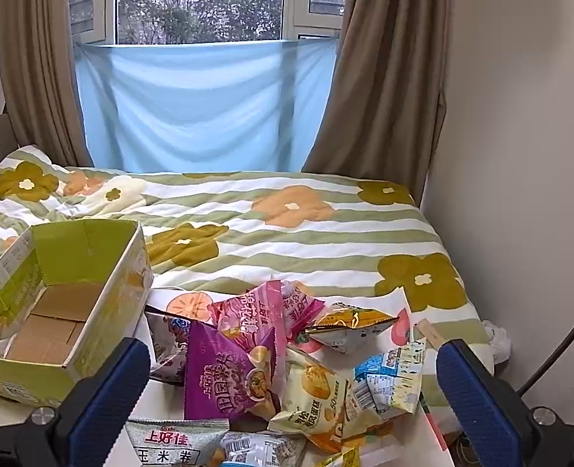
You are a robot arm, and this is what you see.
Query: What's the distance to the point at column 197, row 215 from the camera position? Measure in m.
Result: ~1.101 m
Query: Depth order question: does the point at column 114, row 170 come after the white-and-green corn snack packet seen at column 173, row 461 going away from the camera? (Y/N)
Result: Y
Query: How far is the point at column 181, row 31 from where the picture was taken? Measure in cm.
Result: ~138.0 cm
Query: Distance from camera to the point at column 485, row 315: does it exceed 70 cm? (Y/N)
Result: Y
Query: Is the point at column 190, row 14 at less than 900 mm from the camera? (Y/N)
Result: N
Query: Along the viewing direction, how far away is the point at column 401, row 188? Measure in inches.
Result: ~52.2 in
